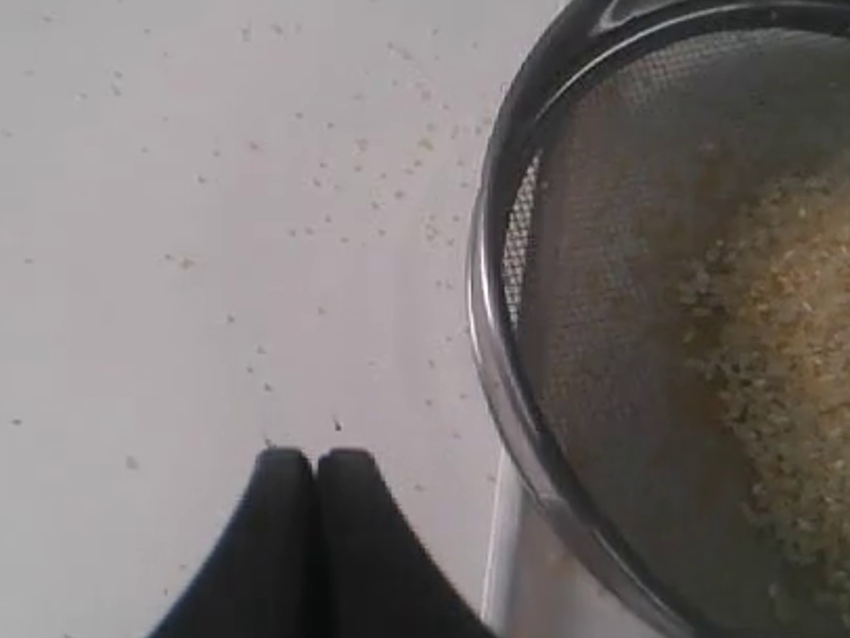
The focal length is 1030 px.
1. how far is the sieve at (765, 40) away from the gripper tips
~262 millimetres
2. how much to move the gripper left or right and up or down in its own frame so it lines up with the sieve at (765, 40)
141 millimetres right, 20 millimetres up
